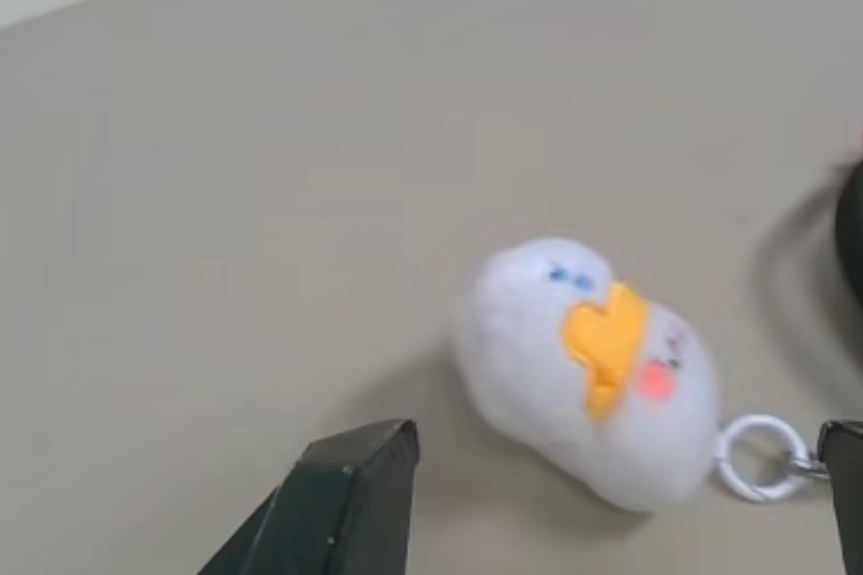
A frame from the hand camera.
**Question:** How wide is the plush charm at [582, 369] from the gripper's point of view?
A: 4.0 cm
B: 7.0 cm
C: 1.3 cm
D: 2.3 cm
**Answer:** A

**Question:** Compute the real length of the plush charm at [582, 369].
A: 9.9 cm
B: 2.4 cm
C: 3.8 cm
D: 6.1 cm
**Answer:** D

